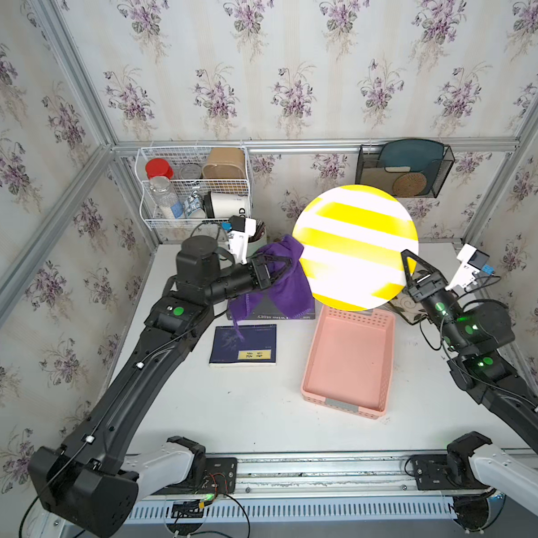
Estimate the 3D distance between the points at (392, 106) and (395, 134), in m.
0.087
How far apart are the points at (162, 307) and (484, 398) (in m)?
0.537
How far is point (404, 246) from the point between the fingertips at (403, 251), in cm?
1.2
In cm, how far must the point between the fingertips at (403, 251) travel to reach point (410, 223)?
5.6
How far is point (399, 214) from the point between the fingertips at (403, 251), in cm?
7.3
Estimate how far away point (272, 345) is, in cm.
94.6
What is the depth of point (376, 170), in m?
0.949
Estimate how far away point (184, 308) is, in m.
0.505
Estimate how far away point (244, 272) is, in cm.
59.2
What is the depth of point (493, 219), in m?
1.145
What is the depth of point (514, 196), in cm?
102.7
